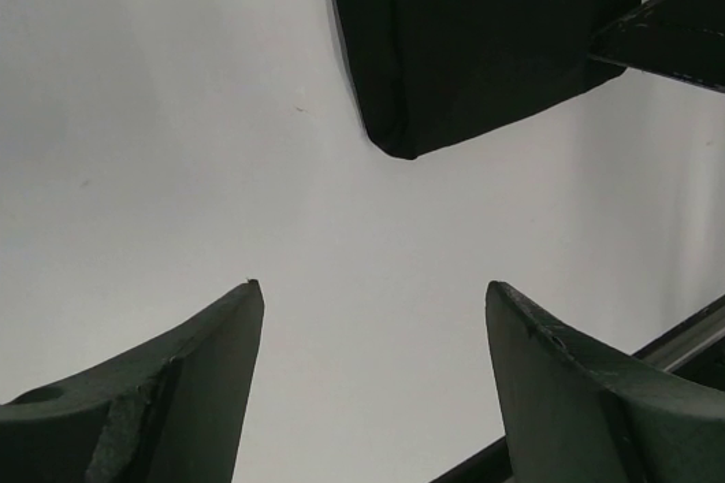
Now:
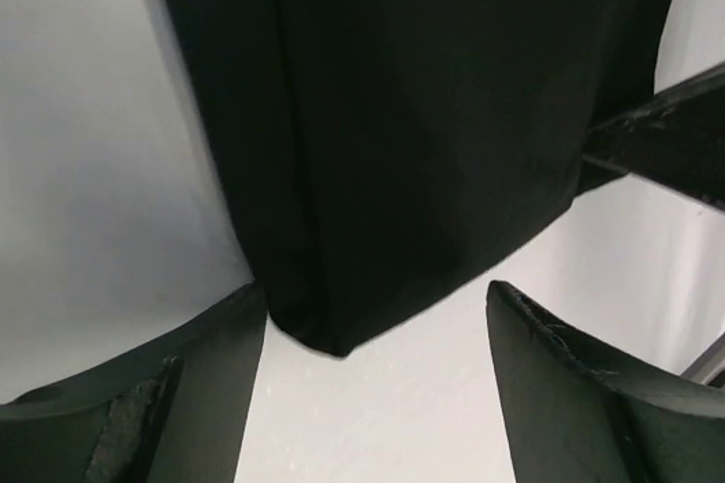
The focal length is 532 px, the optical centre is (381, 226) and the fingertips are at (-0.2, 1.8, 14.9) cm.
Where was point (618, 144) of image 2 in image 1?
[615, 43]
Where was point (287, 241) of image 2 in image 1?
[379, 71]
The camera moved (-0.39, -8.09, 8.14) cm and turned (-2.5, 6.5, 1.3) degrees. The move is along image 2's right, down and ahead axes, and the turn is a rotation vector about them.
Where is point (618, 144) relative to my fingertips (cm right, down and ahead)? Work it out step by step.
Match in image 1: (615, 43)
Lens distortion: small
Without the rotation = (615, 43) rotated by (2.5, -6.5, -1.3) degrees = (545, 20)
Parallax in y = 20 − 144 = -124 px
Pixels from centre = 20 − 226 = -206 px
Depth = (focal length × move down − pixels from centre × move ahead) / parallax = (532 × (-8.09) − (-206) × 8.14) / (-124) = (-4303.88 − (-1676.84)) / (-124) = -2627.04 / (-124) = 21.2 cm
Right of the camera = (x − centre x) × depth / focal length = (618 − 381) × 21.2 / 532 = 9.4 cm
Down from the camera = (y − centre y) × depth / focal length = (144 − 226) × 21.2 / 532 = -3.3 cm
From the fingertips = (right, down, depth) − fingertips = (9.4, -3.3, 21.2) − (-0.2, 1.8, 14.9) = (9.6, -5.1, 6.3) cm
Would closing now pinch that exact spot? no
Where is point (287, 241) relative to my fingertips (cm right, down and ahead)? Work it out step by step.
Match in image 1: (379, 71)
Lens distortion: small
Without the rotation = (379, 71) rotated by (2.5, -6.5, -1.3) degrees = (314, 45)
Parallax in y = 45 − 241 = -196 px
Pixels from centre = 45 − 226 = -181 px
Depth = (focal length × move down − pixels from centre × move ahead) / parallax = (532 × (-8.09) − (-181) × 8.14) / (-196) = (-4303.88 − (-1473.34)) / (-196) = -2830.54 / (-196) = 14.4 cm
Right of the camera = (x − centre x) × depth / focal length = (287 − 381) × 14.4 / 532 = -2.5 cm
Down from the camera = (y − centre y) × depth / focal length = (241 − 226) × 14.4 / 532 = 0.4 cm
From the fingertips = (right, down, depth) − fingertips = (-2.5, 0.4, 14.4) − (-0.2, 1.8, 14.9) = (-2.3, -1.4, -0.5) cm
Would closing now pinch that exact spot? maybe
